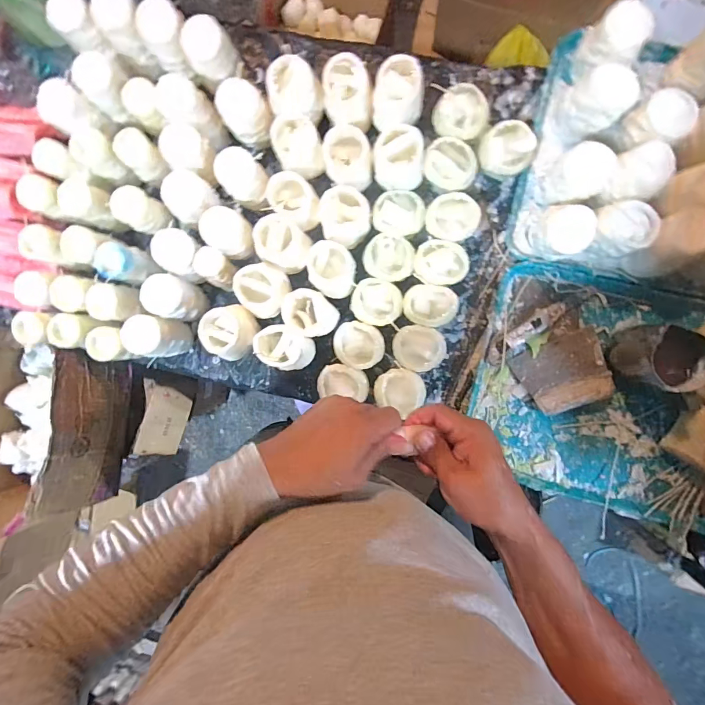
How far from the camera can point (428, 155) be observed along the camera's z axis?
0.57m

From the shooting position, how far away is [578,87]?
52.1 cm

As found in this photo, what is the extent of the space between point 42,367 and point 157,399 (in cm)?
24.7

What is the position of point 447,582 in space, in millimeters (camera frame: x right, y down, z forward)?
(72, 173, 289)

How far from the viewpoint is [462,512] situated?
13.32 inches

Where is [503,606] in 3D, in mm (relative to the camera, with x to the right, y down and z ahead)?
(118, 199, 301)

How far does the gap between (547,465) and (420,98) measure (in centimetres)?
59.4

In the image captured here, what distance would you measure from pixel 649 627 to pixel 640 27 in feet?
5.45

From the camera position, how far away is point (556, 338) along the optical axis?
60.8 centimetres

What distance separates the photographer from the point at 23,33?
62.2cm

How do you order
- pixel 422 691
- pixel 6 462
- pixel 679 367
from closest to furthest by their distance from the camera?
pixel 422 691 < pixel 679 367 < pixel 6 462

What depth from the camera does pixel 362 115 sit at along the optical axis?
1.913 ft

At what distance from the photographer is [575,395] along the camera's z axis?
23.21 inches

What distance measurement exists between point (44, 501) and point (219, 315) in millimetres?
524

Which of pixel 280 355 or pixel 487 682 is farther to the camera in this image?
pixel 280 355

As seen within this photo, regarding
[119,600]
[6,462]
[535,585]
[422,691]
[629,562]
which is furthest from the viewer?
[629,562]

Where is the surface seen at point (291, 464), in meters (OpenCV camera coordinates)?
(-0.050, 0.093, 0.318)

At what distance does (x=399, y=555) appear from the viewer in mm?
294

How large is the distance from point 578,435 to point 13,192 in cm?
94.9

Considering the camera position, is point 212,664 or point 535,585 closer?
point 212,664

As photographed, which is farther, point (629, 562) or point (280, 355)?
point (629, 562)

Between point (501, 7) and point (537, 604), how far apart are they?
1166mm

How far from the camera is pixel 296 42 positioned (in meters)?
0.62
